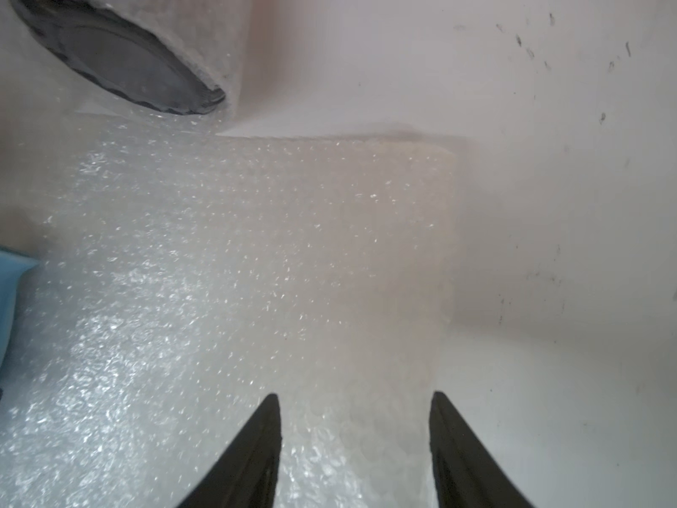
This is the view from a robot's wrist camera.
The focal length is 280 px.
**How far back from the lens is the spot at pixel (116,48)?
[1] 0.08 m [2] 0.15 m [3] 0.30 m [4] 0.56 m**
2

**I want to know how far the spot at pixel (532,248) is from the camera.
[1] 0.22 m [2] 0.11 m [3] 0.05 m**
1

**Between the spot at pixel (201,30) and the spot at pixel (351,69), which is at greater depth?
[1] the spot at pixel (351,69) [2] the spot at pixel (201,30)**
1

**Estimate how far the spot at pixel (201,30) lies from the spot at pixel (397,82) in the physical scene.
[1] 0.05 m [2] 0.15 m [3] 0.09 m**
2

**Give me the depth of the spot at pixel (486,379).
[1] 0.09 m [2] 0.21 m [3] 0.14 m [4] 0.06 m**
2

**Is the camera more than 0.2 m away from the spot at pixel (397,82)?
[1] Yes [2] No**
1

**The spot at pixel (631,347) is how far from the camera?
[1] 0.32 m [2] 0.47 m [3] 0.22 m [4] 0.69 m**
3

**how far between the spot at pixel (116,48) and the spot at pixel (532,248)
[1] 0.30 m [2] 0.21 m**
1

